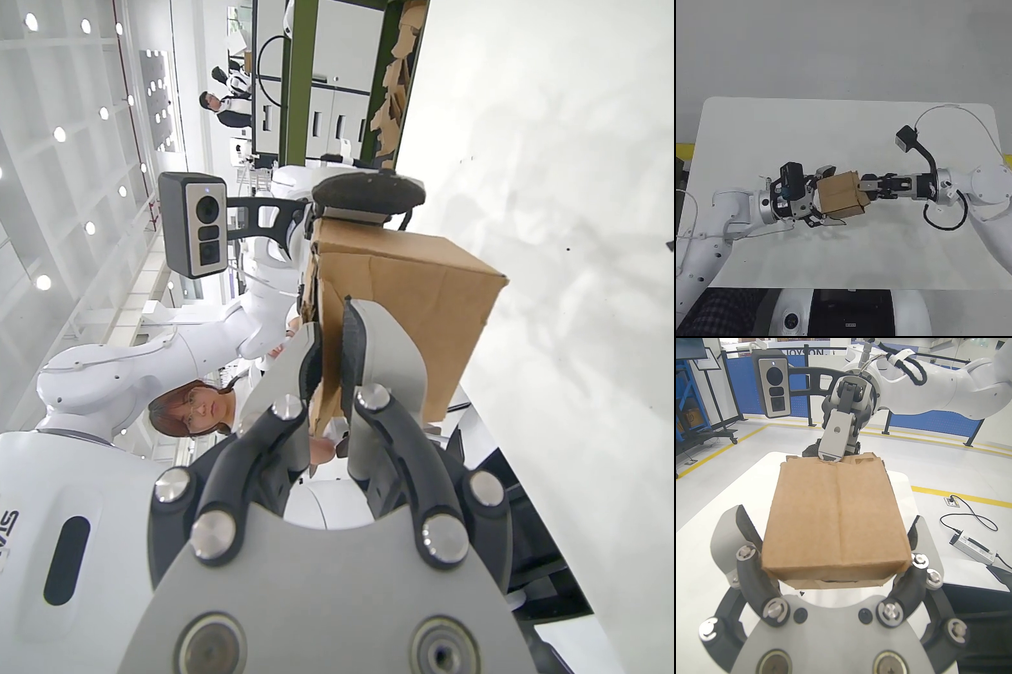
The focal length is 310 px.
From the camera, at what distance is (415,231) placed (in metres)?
0.509

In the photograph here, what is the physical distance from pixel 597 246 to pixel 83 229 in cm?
602.8

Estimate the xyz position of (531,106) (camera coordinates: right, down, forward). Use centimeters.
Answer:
(18.8, -22.3, 26.8)

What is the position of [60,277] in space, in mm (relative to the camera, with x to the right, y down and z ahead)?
(-3764, -812, 3983)

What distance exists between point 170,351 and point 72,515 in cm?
25.5

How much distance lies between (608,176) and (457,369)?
0.213m

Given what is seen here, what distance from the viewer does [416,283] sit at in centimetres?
13.0

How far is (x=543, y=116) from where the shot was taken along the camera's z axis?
0.257 m

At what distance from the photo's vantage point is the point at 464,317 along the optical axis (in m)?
0.137

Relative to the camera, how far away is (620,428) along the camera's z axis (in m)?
0.224

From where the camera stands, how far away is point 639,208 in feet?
0.638

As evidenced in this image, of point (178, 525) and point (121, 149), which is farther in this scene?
point (121, 149)

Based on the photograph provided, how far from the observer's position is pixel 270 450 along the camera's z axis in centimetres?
7.6

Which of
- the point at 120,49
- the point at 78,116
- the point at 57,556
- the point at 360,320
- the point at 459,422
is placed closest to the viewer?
the point at 360,320

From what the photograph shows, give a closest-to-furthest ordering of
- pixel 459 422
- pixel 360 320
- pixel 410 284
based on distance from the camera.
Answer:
pixel 360 320 → pixel 410 284 → pixel 459 422

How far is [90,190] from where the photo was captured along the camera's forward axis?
176.75 inches

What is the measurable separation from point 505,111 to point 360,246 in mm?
316

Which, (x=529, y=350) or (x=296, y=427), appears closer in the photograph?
(x=296, y=427)

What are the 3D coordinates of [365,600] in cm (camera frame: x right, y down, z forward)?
(0.5, 4.4, 5.1)

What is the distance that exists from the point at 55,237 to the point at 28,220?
0.371m

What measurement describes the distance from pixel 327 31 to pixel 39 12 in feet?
17.242

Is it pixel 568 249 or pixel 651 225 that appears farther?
pixel 568 249

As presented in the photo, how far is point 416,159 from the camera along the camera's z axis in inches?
19.15
